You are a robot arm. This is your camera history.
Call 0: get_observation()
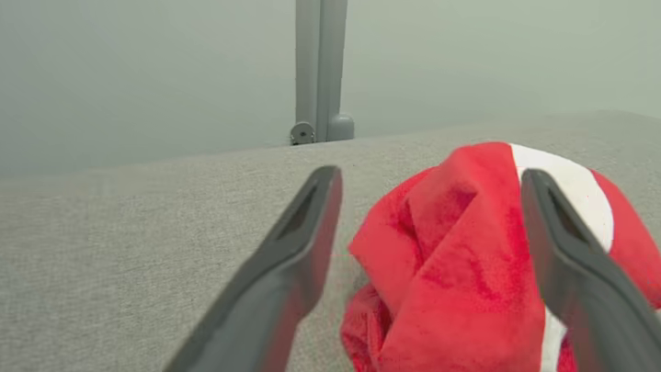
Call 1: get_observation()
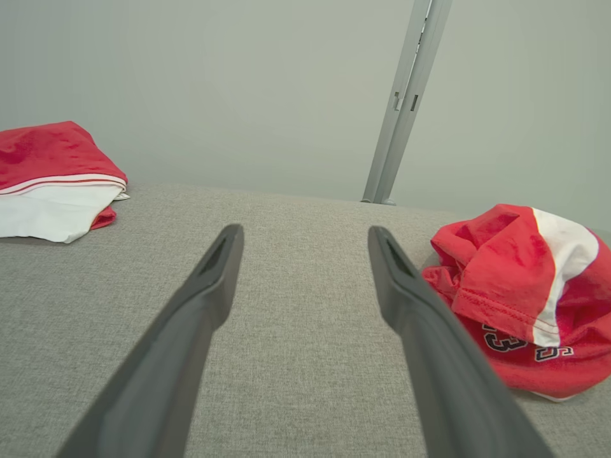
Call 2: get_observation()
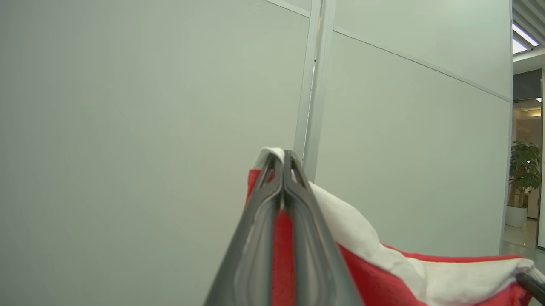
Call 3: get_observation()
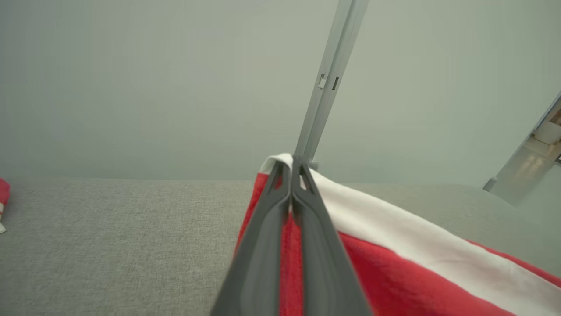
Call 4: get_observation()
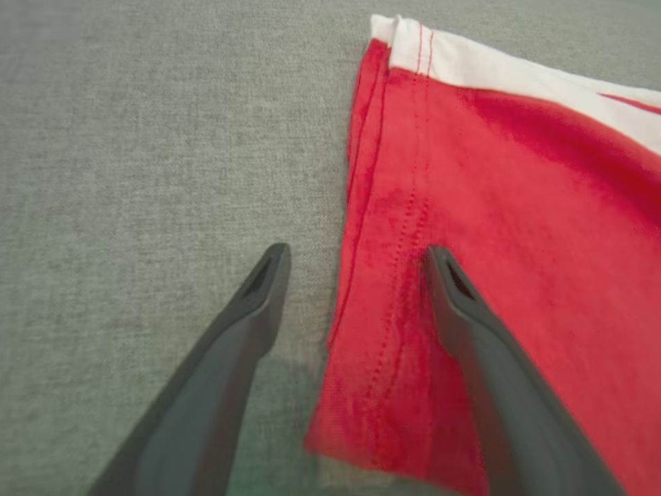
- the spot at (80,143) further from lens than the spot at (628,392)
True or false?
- True.
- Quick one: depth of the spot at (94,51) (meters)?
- 0.134 m.
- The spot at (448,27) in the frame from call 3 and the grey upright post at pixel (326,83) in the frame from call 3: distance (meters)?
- 0.367 m.
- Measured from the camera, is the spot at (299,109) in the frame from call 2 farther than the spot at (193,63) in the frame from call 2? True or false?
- True.
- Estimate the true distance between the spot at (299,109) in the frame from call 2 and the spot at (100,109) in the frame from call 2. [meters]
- 0.454 m.
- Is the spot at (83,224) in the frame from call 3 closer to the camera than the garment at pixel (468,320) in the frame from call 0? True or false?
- False.
